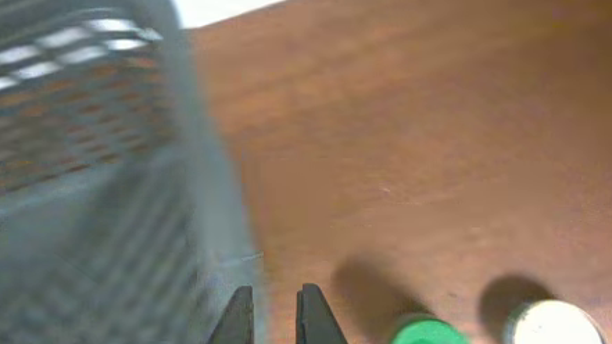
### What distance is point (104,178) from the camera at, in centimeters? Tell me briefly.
From the viewpoint of this photo, point (104,178) is 49.0 cm away.

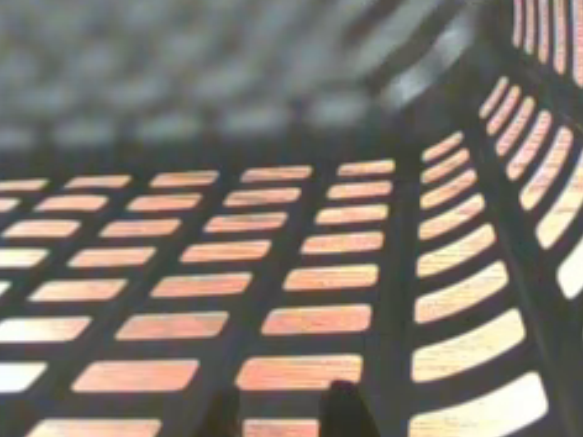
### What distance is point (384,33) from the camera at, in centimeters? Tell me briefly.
From the viewpoint of this photo, point (384,33) is 30.5 cm away.

